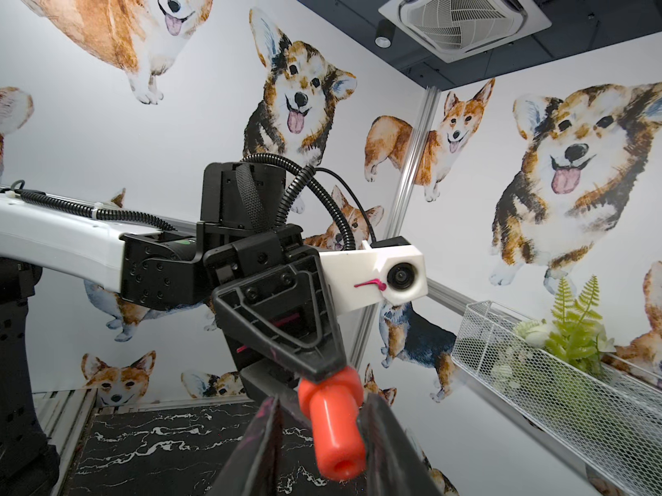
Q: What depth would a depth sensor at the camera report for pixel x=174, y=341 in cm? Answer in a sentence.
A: I'd say 70.0 centimetres.
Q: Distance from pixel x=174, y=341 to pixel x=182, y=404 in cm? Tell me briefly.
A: roughly 15.1 centimetres
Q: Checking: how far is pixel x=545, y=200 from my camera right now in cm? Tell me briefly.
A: Maybe 56.8 centimetres.
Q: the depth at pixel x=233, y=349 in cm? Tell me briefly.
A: Close to 16.5 centimetres.
